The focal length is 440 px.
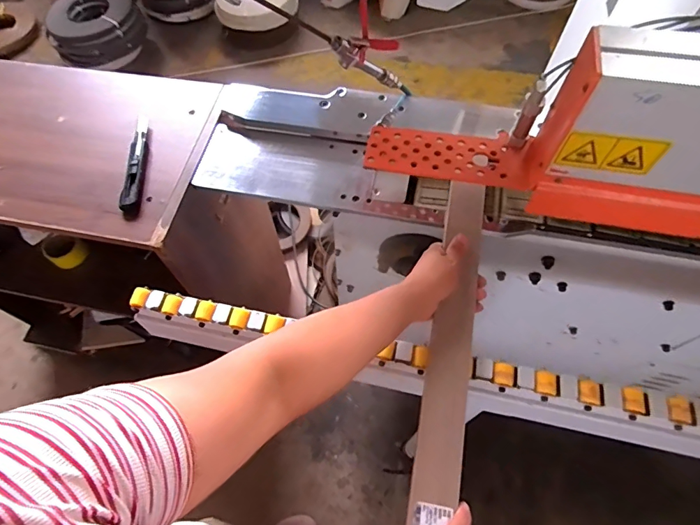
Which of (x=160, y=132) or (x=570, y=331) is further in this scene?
(x=570, y=331)

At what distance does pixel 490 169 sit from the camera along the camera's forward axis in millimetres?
603

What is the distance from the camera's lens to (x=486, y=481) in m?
1.302

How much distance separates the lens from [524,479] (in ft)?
4.327

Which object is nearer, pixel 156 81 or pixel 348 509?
pixel 156 81

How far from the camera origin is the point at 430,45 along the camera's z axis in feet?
7.939

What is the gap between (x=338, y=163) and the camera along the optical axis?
71.0 cm

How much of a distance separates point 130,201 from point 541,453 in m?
1.308

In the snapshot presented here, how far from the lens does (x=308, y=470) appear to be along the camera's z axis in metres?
1.349

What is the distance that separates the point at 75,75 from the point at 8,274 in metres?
0.623

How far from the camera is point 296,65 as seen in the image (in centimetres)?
219.9

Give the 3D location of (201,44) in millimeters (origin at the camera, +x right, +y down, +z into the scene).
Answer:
(-780, -1141, 2236)

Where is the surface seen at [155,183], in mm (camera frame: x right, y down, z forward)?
(-317, -129, 689)

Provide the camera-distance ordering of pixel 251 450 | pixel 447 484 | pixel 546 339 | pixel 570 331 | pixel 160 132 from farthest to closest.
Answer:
1. pixel 546 339
2. pixel 570 331
3. pixel 160 132
4. pixel 447 484
5. pixel 251 450

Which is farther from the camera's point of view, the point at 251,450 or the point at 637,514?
the point at 637,514

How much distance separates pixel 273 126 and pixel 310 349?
1.575ft

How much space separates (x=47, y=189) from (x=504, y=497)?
54.67 inches

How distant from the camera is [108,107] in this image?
787 millimetres

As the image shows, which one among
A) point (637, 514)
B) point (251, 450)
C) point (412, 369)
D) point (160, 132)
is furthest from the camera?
point (637, 514)

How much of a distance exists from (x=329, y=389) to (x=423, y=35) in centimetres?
246.4

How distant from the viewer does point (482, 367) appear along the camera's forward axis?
55.8 cm

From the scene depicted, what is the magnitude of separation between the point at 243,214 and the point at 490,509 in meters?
1.098

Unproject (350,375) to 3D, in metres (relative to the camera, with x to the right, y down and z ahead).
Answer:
(-0.001, 0.119, 0.462)
